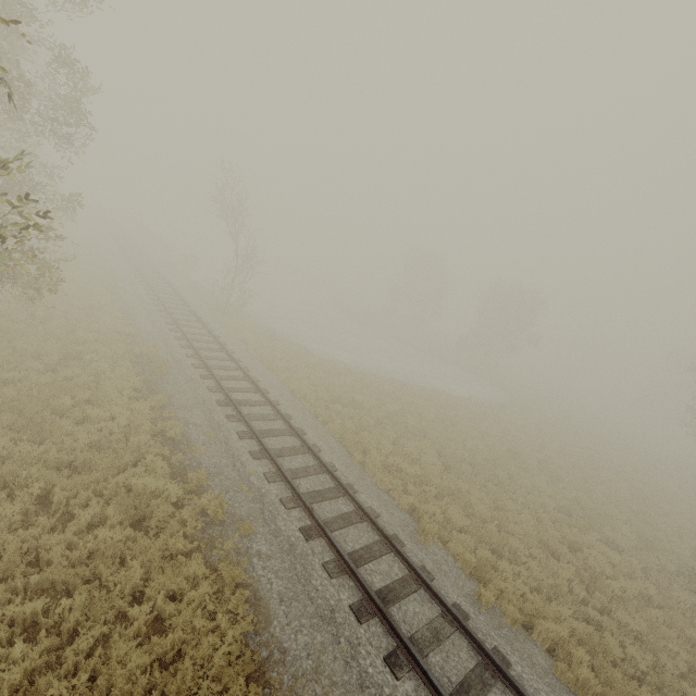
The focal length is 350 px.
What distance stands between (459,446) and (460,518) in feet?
21.9

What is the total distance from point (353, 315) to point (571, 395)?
3293 cm

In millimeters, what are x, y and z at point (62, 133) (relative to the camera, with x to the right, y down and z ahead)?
(-9235, -6948, 11258)

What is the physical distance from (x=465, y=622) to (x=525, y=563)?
5047 millimetres

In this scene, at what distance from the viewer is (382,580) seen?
7.71 meters

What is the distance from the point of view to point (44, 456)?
8.09 meters

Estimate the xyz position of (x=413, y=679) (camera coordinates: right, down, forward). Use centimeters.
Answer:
(114, 572, 601)

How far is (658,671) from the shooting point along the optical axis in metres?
8.43

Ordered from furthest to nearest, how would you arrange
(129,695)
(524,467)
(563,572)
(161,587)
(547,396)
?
(547,396) → (524,467) → (563,572) → (161,587) → (129,695)

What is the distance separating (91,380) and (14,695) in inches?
334

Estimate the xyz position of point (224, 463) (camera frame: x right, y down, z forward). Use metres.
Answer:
(-3.42, 3.21, 9.66)

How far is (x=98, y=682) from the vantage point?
472 centimetres

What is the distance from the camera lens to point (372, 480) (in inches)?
460

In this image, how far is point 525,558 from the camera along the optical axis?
1091cm

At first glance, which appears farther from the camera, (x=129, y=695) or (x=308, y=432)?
(x=308, y=432)

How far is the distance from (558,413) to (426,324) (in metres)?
22.8

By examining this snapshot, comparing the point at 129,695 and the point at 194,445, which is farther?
the point at 194,445

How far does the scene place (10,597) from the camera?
5512 millimetres

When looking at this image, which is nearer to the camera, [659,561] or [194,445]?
[194,445]

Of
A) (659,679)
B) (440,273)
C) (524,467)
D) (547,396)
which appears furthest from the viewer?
(440,273)

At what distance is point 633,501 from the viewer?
1888cm

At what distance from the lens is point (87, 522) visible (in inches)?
278
